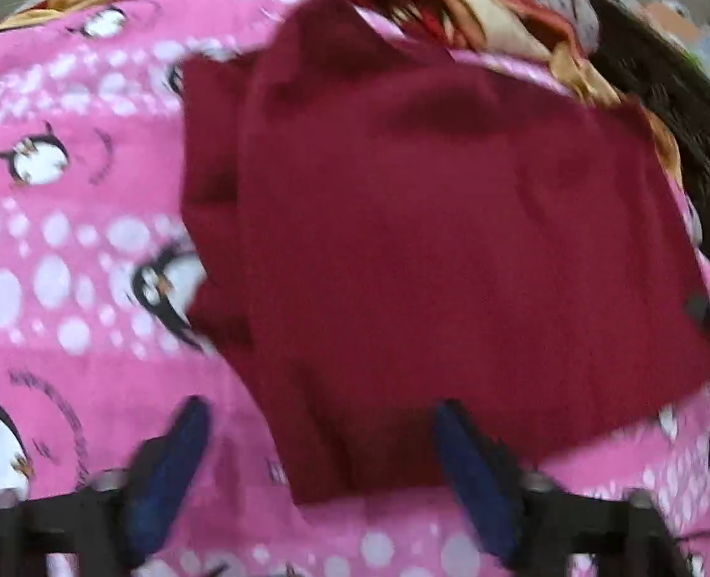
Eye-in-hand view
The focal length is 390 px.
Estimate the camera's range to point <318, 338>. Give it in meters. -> Approximately 0.136 meters.
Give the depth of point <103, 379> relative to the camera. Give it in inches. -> Roughly 4.6 inches from the viewpoint.
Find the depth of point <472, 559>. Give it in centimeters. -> Approximately 13.0 centimeters.
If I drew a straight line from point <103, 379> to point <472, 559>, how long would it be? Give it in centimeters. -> Best guess: 16.7 centimeters.
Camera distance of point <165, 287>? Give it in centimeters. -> Roughly 14.4 centimeters.
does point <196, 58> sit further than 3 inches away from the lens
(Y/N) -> Y.
